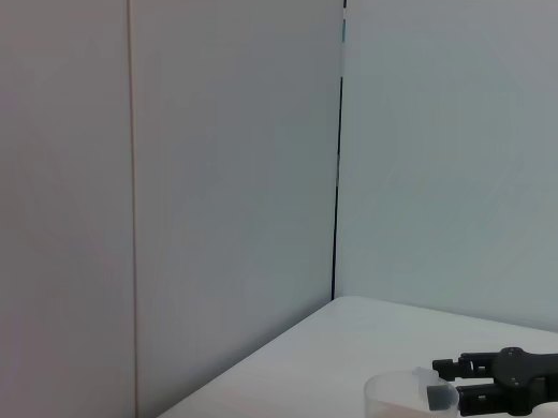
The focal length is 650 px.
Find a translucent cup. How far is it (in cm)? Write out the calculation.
Location: (402, 415)
Edges: (364, 394), (457, 412)
Size in pixels = √((457 - 364)² + (412 - 394)²) = 95 px
Real size ≈ 7.1 cm
Depth = focal length · real size / size in pixels = 650 · 7.1 / 95 = 48.6 cm
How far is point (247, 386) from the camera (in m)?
0.657
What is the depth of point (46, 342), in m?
0.481
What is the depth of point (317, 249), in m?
0.882
